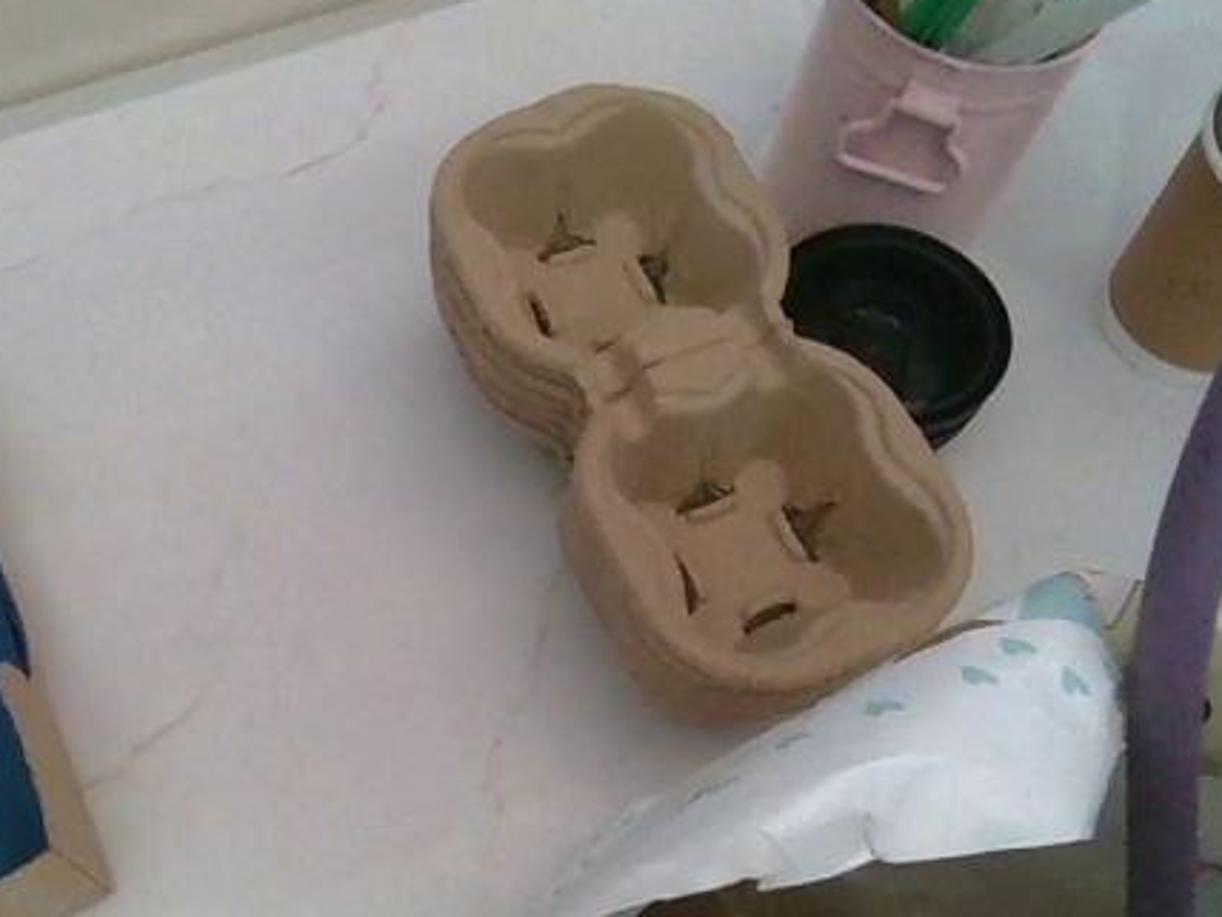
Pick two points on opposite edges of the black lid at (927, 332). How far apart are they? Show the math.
True size ~ 8.8 cm
Endpoints: (811, 236), (996, 389)
Size in pixels = sqrt((996 - 811)**2 + (389 - 236)**2) = 240 px
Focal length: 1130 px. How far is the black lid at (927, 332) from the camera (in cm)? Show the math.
Depth = focal length * true size / size in pixels = 1130 * 8.8 / 240 = 41.4 cm
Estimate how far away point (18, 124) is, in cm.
49.5
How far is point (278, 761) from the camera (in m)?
0.37
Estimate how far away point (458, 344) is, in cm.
38.3
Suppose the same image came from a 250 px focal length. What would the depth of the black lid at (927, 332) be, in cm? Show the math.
Depth = focal length * true size / size in pixels = 250 * 8.8 / 240 = 9.2 cm
